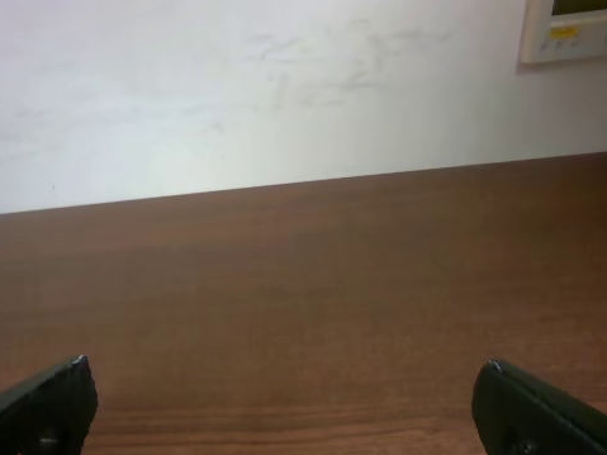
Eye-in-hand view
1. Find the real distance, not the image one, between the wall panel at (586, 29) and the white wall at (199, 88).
Around 519 millimetres, point to point.
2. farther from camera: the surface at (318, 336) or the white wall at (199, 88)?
The white wall at (199, 88) is deeper.
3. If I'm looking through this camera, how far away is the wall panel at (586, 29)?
Maybe 555 millimetres.
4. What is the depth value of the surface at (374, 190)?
Looks like 580 millimetres.
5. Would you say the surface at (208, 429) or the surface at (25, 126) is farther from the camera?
The surface at (25, 126), by depth.
